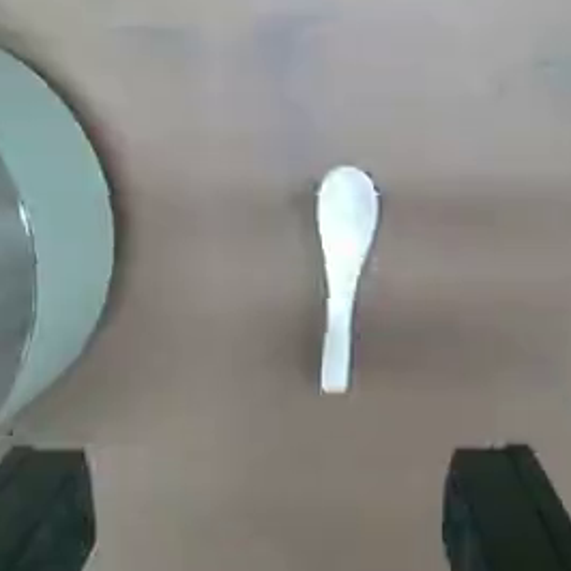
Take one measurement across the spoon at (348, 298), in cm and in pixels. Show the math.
Physical size ~ 14.4 cm
Edges: (348, 166), (348, 389)
Apparent size = 389 - 166 = 223 px
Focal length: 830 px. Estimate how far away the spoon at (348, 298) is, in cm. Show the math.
Depth = focal length * physical size / apparent size = 830 * 14.4 / 223 = 53.6 cm
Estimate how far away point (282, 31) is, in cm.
50.1
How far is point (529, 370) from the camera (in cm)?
52.6
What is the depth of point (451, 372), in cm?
52.9
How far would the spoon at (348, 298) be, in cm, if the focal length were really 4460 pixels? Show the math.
Depth = focal length * physical size / apparent size = 4460 * 14.4 / 223 = 288.0 cm
